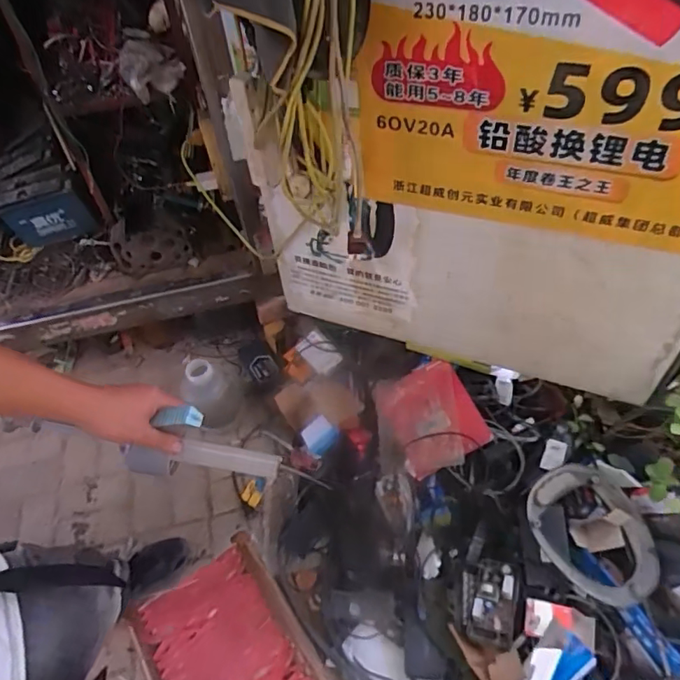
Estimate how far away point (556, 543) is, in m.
1.036
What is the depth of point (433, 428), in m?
1.310
